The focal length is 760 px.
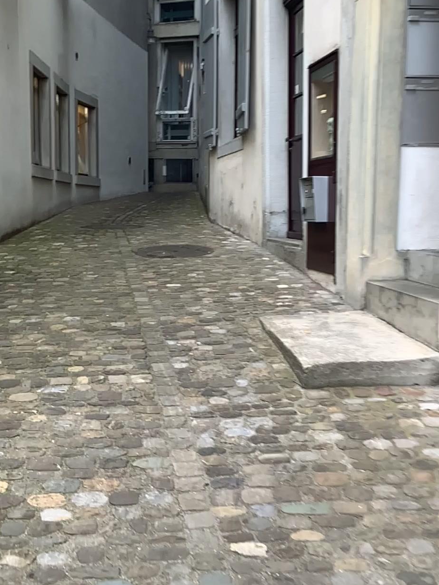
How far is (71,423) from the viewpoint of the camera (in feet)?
9.87

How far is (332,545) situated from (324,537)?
0.13 ft

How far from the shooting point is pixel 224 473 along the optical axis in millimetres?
2678

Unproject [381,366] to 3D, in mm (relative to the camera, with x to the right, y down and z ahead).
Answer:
(746, 340, 3500)

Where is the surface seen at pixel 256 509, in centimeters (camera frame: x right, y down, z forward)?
(12, 70, 247)

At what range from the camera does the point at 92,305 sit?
4753 mm

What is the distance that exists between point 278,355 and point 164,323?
0.83 meters

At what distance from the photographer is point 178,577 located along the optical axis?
2.13 metres

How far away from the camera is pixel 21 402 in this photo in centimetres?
319

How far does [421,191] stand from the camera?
4608 mm

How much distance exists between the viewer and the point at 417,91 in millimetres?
4574

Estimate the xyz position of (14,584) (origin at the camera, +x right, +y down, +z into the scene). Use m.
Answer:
(-0.55, 0.78, 2.07)

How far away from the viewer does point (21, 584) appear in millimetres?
2068

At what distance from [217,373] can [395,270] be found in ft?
5.09

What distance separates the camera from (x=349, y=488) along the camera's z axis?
2.60 meters
